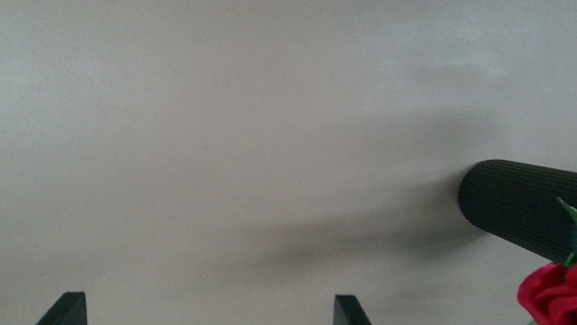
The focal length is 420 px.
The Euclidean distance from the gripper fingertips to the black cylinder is 16.9 in.
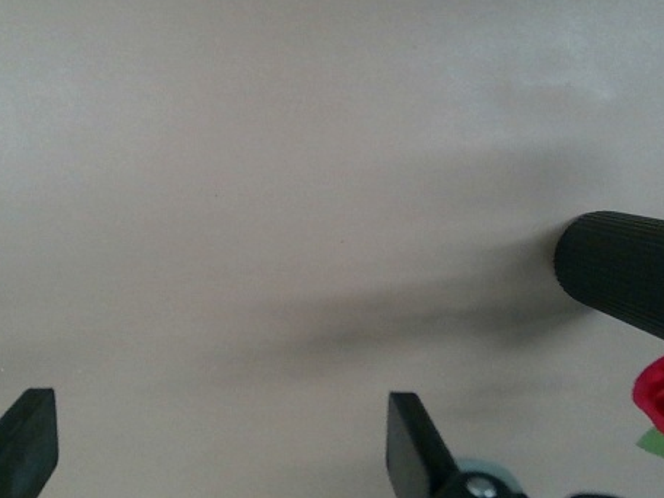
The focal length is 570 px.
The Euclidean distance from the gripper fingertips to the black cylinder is 16.8 in.
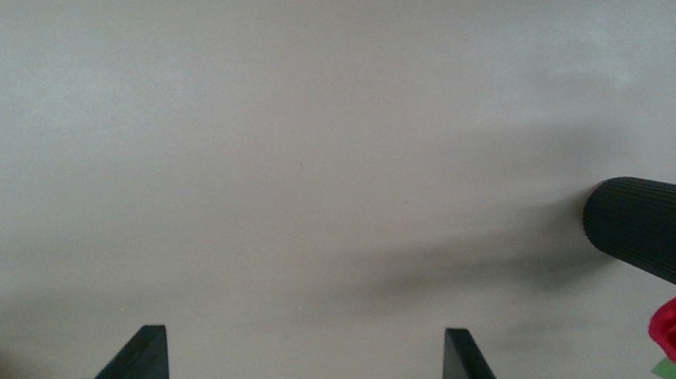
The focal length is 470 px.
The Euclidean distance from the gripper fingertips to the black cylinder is 16.8 in.
